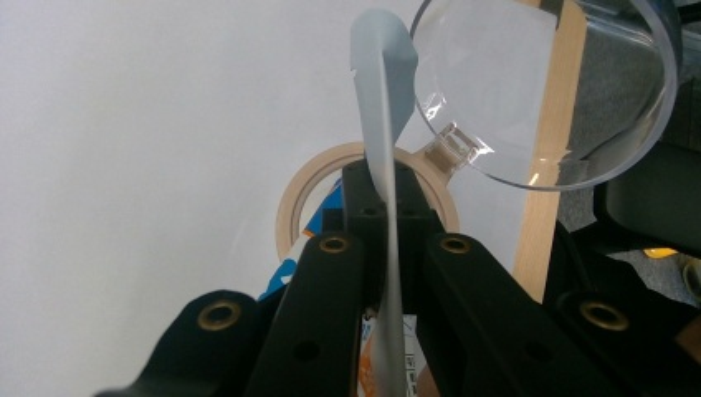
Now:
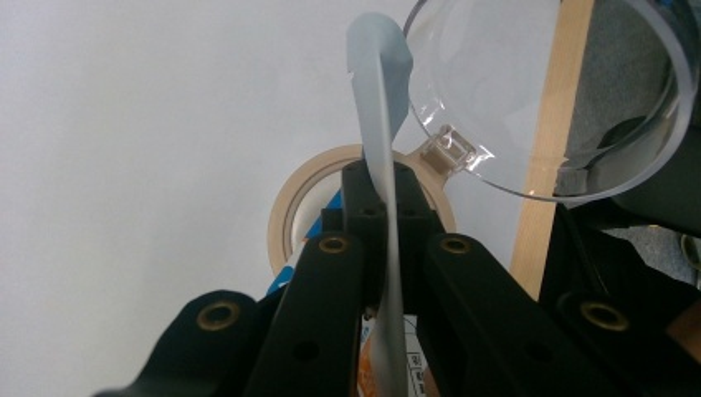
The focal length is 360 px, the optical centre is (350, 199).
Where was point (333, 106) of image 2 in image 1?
[340, 117]
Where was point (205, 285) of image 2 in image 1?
[208, 286]
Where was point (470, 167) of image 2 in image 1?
[473, 162]
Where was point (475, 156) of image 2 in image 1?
[478, 151]
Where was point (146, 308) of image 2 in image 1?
[149, 308]
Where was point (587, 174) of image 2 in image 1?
[588, 164]
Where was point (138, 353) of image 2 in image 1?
[138, 353]
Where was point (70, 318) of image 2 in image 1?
[73, 316]
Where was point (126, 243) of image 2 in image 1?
[134, 243]
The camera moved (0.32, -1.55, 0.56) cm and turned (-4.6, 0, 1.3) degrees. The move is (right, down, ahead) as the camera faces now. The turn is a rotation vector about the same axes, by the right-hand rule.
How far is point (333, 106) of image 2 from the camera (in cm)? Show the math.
Match in image 1: (340, 117)
Lens distortion: small
Corrected for the turn = (340, 117) rotated by (4.6, 0, -1.3) degrees = (338, 86)
Shift in y = 86 - 106 = -20 px
Pixels from centre = 86 - 199 = -113 px
Depth = (focal length * move down - pixels from centre * move ahead) / shift = (360 * (-1.55) - (-113) * 0.56) / (-20) = (-558 - (-63.28)) / (-20) = -494.72 / (-20) = 24.7 cm
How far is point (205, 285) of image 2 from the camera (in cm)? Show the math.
Match in image 1: (208, 286)
Lens distortion: small
Corrected for the turn = (208, 286) rotated by (4.6, 0, -1.3) degrees = (212, 259)
Shift in y = 259 - 285 = -26 px
Pixels from centre = 259 - 199 = 60 px
Depth = (focal length * move down - pixels from centre * move ahead) / shift = (360 * (-1.55) - 60 * 0.56) / (-26) = (-558 - 33.6) / (-26) = -591.6 / (-26) = 22.8 cm
